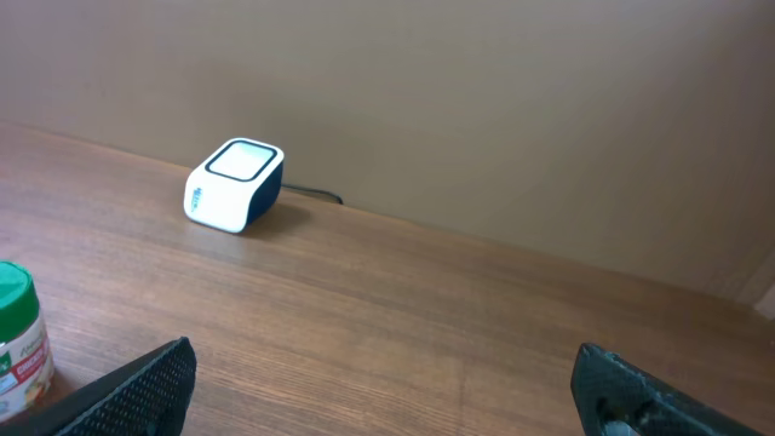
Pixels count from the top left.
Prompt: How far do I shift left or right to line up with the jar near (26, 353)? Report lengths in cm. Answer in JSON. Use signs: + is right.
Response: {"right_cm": -22.2}

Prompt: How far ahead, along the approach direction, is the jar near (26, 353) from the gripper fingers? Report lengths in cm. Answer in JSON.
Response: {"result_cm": 11.1}

